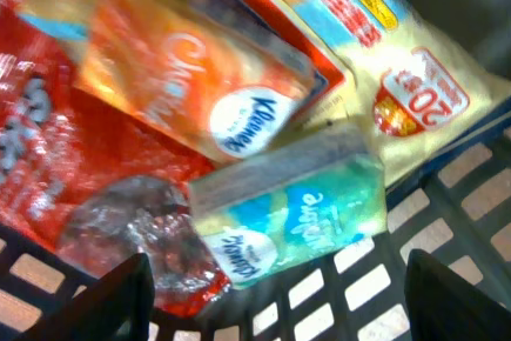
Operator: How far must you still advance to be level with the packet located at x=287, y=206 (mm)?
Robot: Roughly 41 mm ahead of the tips.
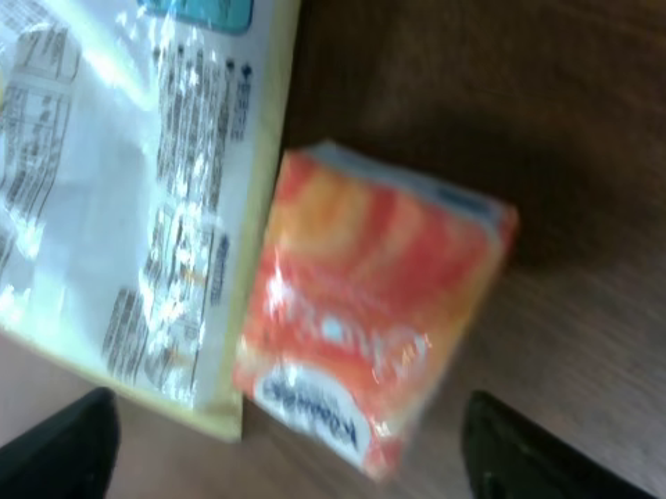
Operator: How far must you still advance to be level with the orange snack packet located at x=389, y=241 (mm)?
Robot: Roughly 16 mm ahead of the tips.
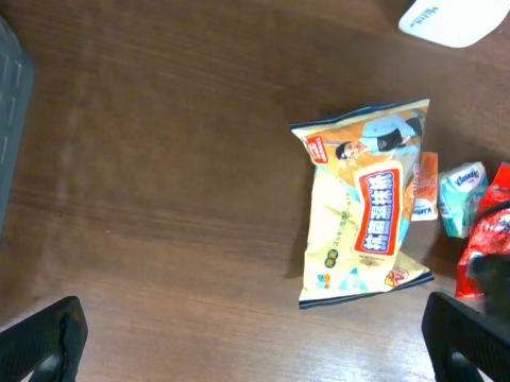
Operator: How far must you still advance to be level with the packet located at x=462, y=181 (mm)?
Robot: Roughly 271 mm ahead of the tips.
